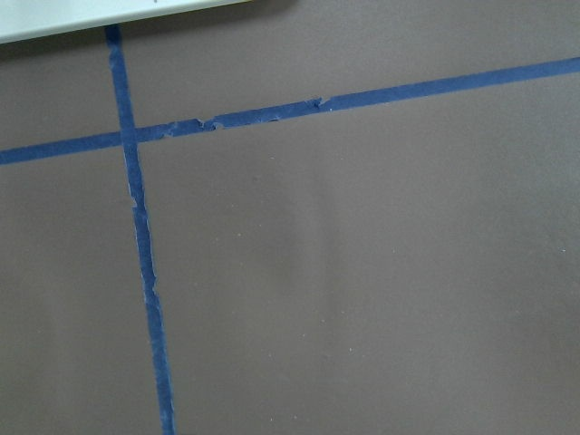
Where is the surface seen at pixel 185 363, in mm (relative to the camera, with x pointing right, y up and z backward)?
(-70, -98, -278)

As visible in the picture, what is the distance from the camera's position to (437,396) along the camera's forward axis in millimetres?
279

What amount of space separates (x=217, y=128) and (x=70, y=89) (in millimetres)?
104

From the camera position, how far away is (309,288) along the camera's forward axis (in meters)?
0.28

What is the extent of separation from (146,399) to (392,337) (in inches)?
6.62

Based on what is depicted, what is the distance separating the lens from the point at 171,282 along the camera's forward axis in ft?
0.92

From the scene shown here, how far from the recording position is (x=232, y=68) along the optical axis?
28.7cm

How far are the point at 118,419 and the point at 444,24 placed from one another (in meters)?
0.35

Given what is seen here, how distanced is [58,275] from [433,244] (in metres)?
0.25

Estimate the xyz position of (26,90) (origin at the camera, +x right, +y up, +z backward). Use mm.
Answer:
(-180, 86, -284)

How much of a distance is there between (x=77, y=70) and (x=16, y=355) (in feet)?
0.64

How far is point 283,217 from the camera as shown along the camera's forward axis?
0.929ft

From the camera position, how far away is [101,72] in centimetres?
28.5

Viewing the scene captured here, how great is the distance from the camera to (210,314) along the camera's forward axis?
27.9 cm

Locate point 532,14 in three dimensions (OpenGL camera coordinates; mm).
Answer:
(169, 141, -292)

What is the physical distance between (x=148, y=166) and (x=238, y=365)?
0.481 feet

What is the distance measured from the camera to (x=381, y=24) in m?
0.29

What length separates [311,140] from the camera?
0.937 ft
